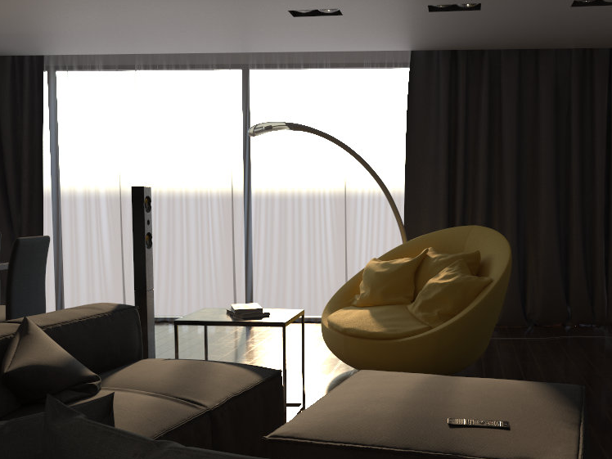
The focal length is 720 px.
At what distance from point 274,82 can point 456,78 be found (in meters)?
1.72

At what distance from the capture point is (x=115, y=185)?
284 inches

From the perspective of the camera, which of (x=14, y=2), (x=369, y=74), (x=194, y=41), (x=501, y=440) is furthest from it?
(x=369, y=74)

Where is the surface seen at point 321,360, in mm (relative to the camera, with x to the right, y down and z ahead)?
(113, 976, 5348)

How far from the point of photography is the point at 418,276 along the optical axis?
499cm

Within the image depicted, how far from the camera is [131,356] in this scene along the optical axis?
143 inches

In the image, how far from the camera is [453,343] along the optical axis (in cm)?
418

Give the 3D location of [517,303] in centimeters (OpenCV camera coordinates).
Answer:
(195, 68, 648)

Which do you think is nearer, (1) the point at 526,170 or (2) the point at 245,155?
(1) the point at 526,170

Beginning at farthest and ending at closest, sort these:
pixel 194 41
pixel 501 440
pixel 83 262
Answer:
1. pixel 83 262
2. pixel 194 41
3. pixel 501 440

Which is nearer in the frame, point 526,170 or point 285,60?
point 526,170

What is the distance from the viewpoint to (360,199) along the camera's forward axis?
22.6 ft

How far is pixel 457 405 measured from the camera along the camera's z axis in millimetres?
2569

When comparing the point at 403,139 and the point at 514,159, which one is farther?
the point at 403,139

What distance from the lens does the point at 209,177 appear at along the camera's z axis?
23.1 ft

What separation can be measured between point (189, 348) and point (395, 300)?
1908 mm

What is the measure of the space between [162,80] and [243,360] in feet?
10.0

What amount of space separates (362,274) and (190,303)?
7.96ft

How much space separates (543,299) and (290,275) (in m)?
2.42

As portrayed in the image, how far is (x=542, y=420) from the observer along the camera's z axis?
2450 mm

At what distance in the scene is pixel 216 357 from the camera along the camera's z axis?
5.54 m

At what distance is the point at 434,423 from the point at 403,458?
0.21 metres

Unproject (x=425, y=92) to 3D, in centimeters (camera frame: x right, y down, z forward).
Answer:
(109, -123, 648)
